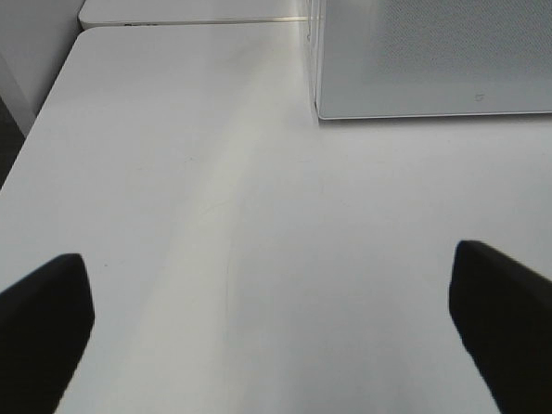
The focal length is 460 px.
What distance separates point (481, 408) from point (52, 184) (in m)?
0.452

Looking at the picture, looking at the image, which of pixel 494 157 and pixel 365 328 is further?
pixel 494 157

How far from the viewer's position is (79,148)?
20.80 inches

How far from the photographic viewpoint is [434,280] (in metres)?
0.406

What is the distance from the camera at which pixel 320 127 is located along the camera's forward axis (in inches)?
21.09

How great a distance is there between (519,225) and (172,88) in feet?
1.420

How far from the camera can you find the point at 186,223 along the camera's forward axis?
455mm

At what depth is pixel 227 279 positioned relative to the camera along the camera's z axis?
1.357 feet

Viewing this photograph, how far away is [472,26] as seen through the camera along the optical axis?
0.435 metres

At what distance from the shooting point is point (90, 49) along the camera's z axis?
2.160 feet

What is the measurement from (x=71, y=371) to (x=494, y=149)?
1.616 ft

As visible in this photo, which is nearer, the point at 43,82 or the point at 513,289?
the point at 513,289

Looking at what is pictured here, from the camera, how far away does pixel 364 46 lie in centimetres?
44.7

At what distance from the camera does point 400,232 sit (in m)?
0.439

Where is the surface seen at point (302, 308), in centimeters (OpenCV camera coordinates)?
(2.3, 8.6, 39.4)

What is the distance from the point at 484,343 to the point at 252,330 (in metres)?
0.290

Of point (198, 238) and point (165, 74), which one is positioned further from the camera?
point (165, 74)

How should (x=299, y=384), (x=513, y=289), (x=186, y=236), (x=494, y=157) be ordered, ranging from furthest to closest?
1. (x=494, y=157)
2. (x=186, y=236)
3. (x=299, y=384)
4. (x=513, y=289)

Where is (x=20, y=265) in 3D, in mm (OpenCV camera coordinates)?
(-238, 55, 431)

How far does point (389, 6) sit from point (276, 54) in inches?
9.53

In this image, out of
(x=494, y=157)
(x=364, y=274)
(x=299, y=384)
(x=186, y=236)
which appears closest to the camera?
(x=299, y=384)

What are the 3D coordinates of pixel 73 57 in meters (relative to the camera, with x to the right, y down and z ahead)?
(-0.289, -0.214, 0.648)

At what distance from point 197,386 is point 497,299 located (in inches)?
11.84
